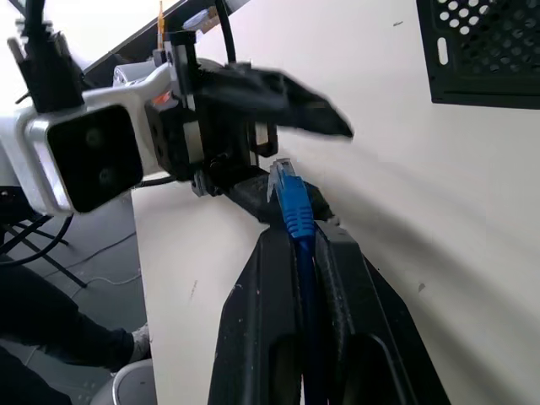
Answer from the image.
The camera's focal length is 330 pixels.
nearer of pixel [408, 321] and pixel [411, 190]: pixel [408, 321]
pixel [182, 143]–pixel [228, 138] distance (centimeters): 2
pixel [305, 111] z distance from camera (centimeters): 11
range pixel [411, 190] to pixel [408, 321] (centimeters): 16
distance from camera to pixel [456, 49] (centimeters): 21
